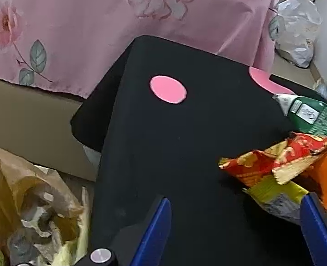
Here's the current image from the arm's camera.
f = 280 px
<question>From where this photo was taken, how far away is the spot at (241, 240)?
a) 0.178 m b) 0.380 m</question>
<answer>a</answer>
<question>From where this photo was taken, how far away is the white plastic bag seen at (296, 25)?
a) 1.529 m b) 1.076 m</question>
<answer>a</answer>
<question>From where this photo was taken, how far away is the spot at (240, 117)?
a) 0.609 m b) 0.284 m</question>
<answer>b</answer>
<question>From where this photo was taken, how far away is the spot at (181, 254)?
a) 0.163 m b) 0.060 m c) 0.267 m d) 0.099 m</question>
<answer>a</answer>
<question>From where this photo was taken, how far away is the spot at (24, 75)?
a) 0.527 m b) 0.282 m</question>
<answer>a</answer>
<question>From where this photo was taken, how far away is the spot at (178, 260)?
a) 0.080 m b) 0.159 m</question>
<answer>b</answer>
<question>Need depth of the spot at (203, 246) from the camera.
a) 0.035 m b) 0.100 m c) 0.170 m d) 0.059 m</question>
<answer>c</answer>
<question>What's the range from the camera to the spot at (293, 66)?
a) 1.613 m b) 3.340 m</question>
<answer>a</answer>
